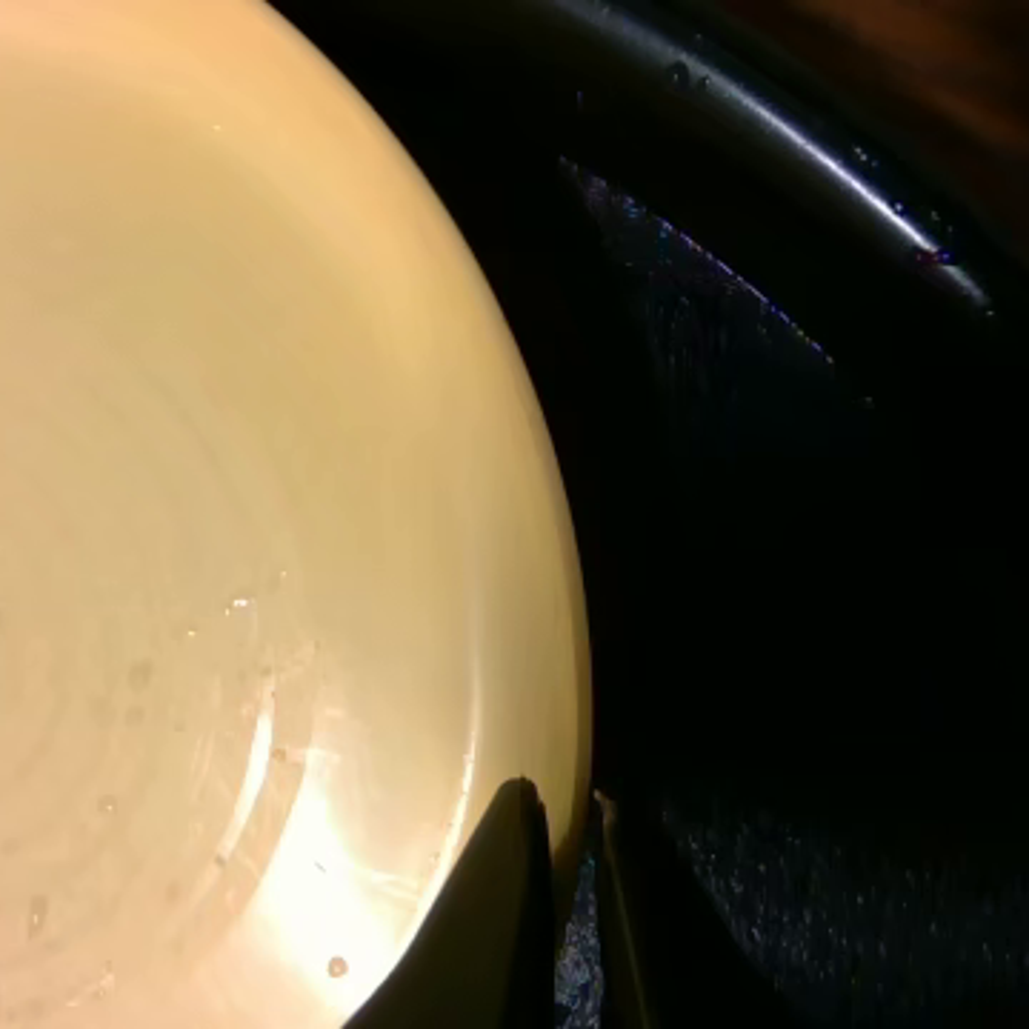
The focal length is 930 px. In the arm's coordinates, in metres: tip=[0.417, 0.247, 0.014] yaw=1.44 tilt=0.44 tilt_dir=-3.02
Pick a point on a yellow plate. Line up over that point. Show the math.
Yellow plate: pixel (72, 487)
Where the gripper would land: (563, 795)
Offset right in the image: about -0.063 m
Offset up in the image: about 0.037 m
Image right, in the arm's axes = (cos(yaw), sin(yaw)) = (cos(1.44), sin(1.44)) = (0.130, 0.991)
Image up, in the arm's axes = (-sin(yaw), cos(yaw)) = (-0.991, 0.130)
Move = offset right * image right + offset up * image up = -0.063 * (0.130, 0.991) + 0.037 * (-0.991, 0.130) = (-0.045, -0.058) m
Target = tip + move = (0.417, 0.247) + (-0.045, -0.058) = (0.372, 0.189) m
Length of the move = sqrt((-0.045)^2 + (-0.058)^2) = 0.073 m
Already lined up (within 0.02 m)? 0.073 >= 0.02, so no
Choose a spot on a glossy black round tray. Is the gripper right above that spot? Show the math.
Glossy black round tray: pixel (927, 575)
Where the gripper would land: (563, 795)
Offset right in the image: about 0.042 m
Offset up in the image: about 0.027 m
Image right, in the arm's axes = (cos(yaw), sin(yaw)) = (cos(1.44), sin(1.44)) = (0.130, 0.991)
Image up, in the arm's axes = (-sin(yaw), cos(yaw)) = (-0.991, 0.130)
Move = offset right * image right + offset up * image up = 0.042 * (0.130, 0.991) + 0.027 * (-0.991, 0.130) = (-0.021, 0.045) m
Target = tip + move = (0.417, 0.247) + (-0.021, 0.045) = (0.396, 0.292) m
Length of the move = sqrt((-0.021)^2 + 0.045^2) = 0.050 m
Lined up (within 0.02 m)? 0.050 >= 0.02, so no
